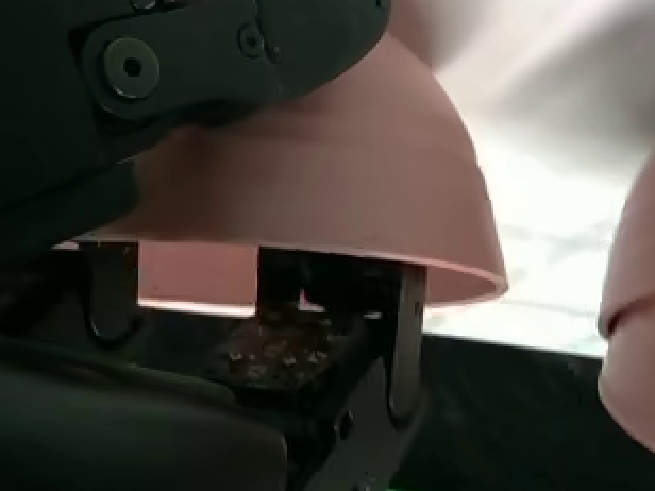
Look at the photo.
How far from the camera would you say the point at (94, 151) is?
8.7 cm
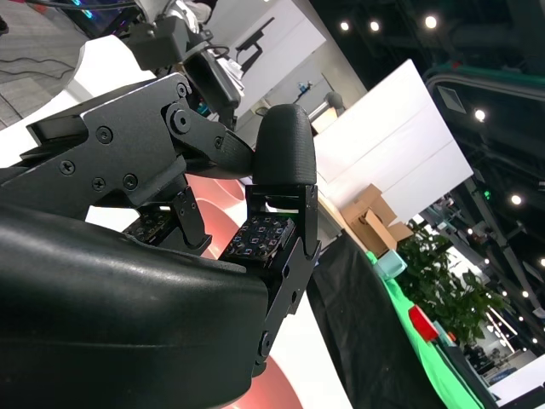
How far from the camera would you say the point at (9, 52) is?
167.0 cm
